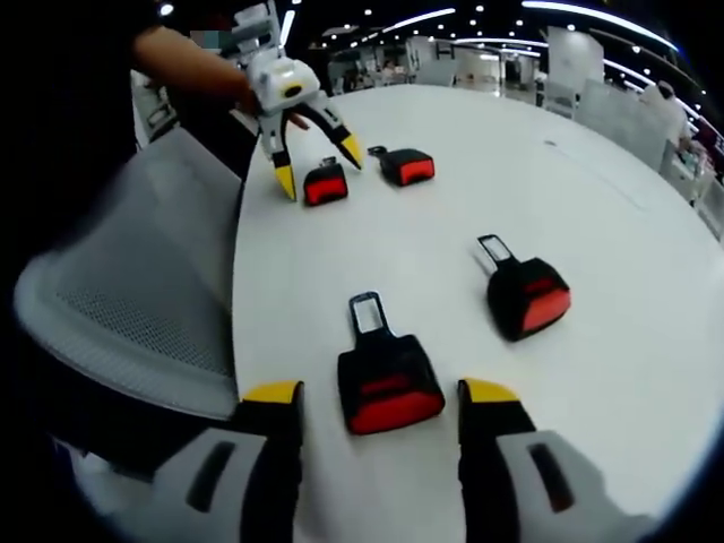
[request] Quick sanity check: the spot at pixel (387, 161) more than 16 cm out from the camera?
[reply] yes
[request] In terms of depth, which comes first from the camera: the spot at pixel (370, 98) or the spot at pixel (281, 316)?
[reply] Closer: the spot at pixel (281, 316)
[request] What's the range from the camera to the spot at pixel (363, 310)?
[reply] Depth: 16.7 cm.
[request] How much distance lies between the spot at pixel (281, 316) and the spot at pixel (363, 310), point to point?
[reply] It's about 6.5 cm.
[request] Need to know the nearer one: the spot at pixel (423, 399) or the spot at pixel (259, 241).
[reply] The spot at pixel (423, 399) is the nearer one.
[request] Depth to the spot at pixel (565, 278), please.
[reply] It's about 15.0 cm away.
